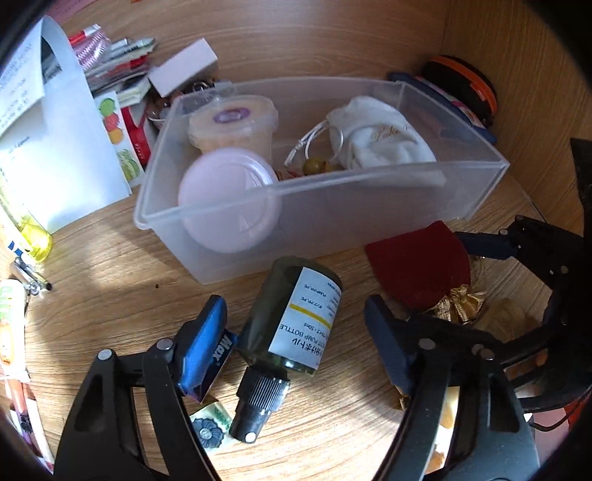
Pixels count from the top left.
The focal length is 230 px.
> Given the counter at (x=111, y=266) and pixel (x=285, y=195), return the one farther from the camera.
counter at (x=111, y=266)
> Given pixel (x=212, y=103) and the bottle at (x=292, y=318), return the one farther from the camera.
pixel (x=212, y=103)
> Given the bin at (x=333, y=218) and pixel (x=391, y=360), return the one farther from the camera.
bin at (x=333, y=218)
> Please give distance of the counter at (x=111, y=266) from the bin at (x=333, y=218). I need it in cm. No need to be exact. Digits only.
18
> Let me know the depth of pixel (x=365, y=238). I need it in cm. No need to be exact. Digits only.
16
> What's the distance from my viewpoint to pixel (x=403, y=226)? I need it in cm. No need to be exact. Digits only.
16
